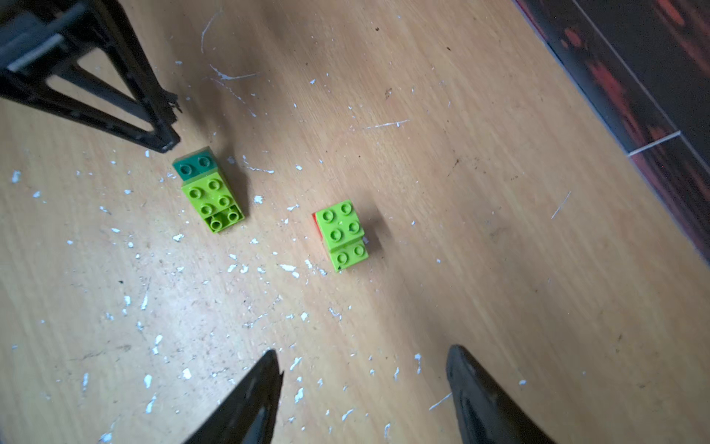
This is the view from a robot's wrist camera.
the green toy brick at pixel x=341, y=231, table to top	6 cm
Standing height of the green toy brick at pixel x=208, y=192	4 cm
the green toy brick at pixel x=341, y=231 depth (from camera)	20 cm
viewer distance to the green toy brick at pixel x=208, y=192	22 cm
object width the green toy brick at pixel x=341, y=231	3 cm
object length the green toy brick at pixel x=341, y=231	5 cm
